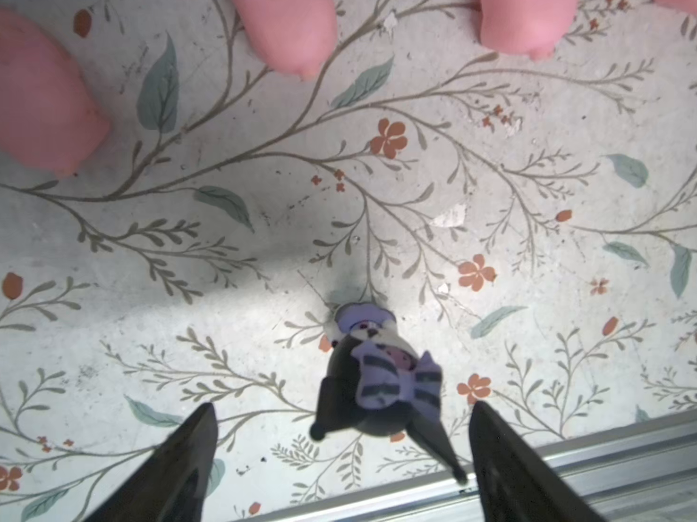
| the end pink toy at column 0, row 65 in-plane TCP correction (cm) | left 9.5; up 8.8 |
